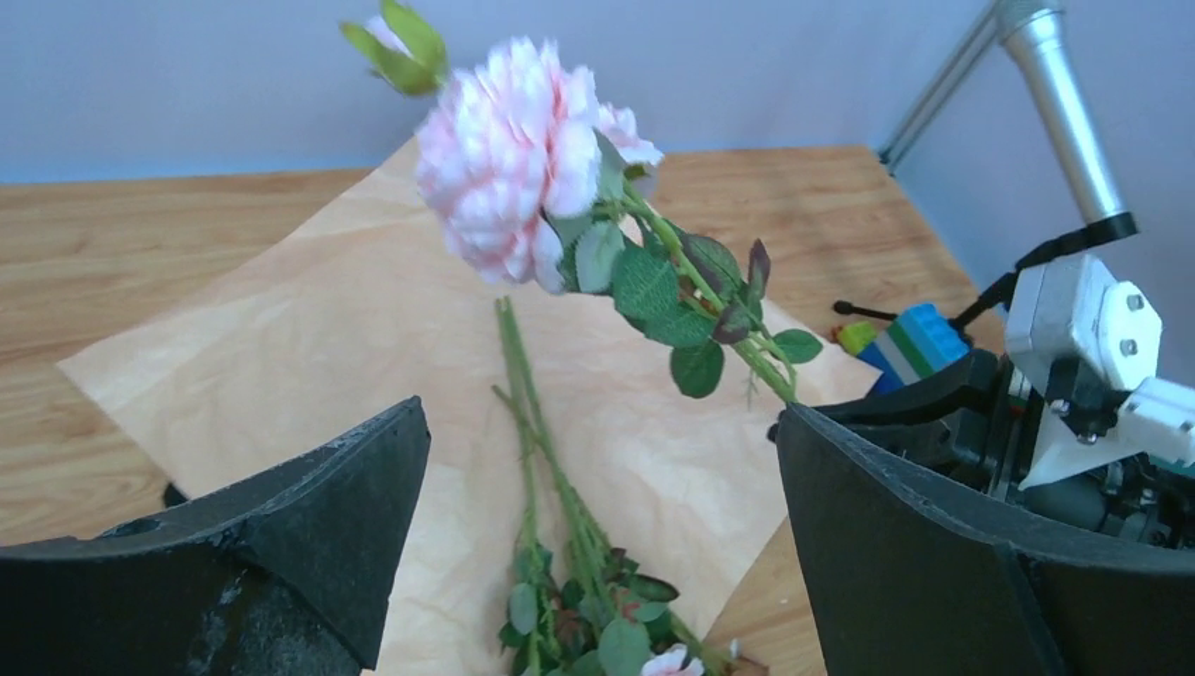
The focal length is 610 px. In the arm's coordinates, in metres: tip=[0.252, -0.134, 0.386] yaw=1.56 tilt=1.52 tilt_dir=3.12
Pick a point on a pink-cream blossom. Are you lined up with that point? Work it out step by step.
Pink-cream blossom: at (508, 169)
Spot straight below the gripper: (495, 656)
Gap right in the image: about -0.031 m (measured in the arm's xy plane; from this camera angle, the point appears right of the landing spot)
Gap up in the image: about 0.067 m
Image right, in the arm's axes = (cos(yaw), sin(yaw)) = (cos(1.56), sin(1.56)) = (0.011, 1.000)
Image up, in the arm's axes = (-sin(yaw), cos(yaw)) = (-1.000, 0.011)
Move = gap right * image right + gap up * image up = -0.031 * (0.011, 1.000) + 0.067 * (-1.000, 0.011) = (-0.067, -0.030) m
Goal = tip + move = (0.252, -0.134) + (-0.067, -0.030) = (0.185, -0.164) m
Length of the move = sqrt((-0.067)^2 + (-0.030)^2) = 0.073 m
Lined up (within 0.02 m)? 0.073 >= 0.02, so no
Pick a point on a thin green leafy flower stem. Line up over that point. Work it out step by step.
Thin green leafy flower stem: at (748, 348)
Spot straight below the gripper: (495, 656)
Gap right in the image: about 0.091 m
Gap up in the image: about 0.097 m
Image right, in the arm's axes = (cos(yaw), sin(yaw)) = (cos(1.56), sin(1.56)) = (0.011, 1.000)
Image up, in the arm's axes = (-sin(yaw), cos(yaw)) = (-1.000, 0.011)
Move = gap right * image right + gap up * image up = 0.091 * (0.011, 1.000) + 0.097 * (-1.000, 0.011) = (-0.096, 0.092) m
Goal = tip + move = (0.252, -0.134) + (-0.096, 0.092) = (0.156, -0.042) m
Length of the move = sqrt((-0.096)^2 + 0.092^2) = 0.133 m
Lined up already (within 0.02 m)? 0.133 >= 0.02, so no
